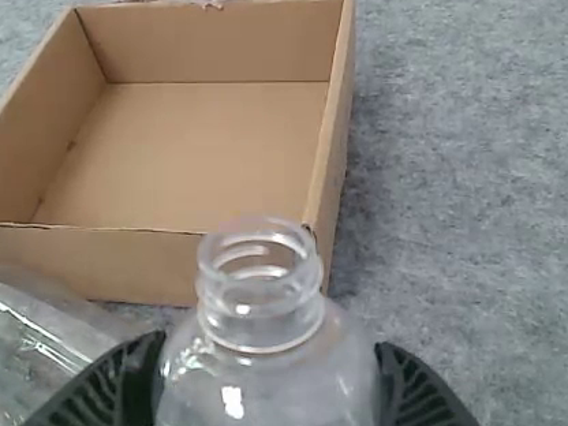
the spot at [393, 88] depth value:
40 centimeters
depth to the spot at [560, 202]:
32 centimeters
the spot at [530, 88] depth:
38 centimeters
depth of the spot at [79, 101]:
41 centimeters
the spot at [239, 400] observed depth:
11 centimeters
